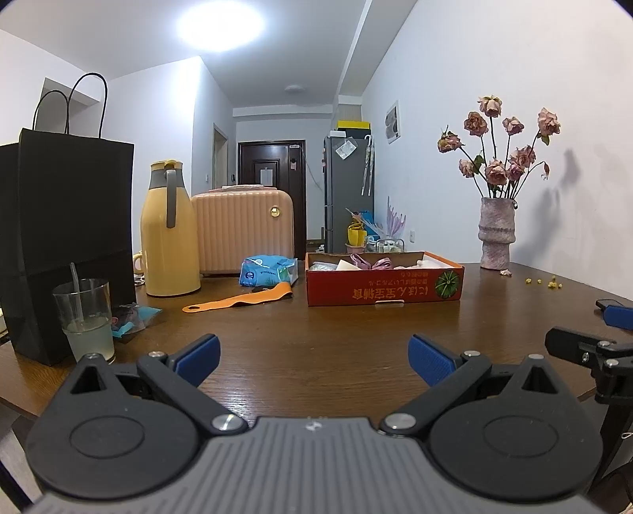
range delta the spot at pixel (416, 284) minus the spot at pixel (272, 380) - 0.25 meters
camera range to the spot at pixel (188, 61) - 2.46 meters
z offset the spot at pixel (352, 243) from the spot at pixel (444, 359) - 2.99 meters
the spot at pixel (323, 117) distance from viewpoint - 4.63 meters
depth of the spot at pixel (345, 195) - 3.28 meters
direct distance the spot at pixel (444, 359)–the spot at pixel (272, 380) - 0.23 meters
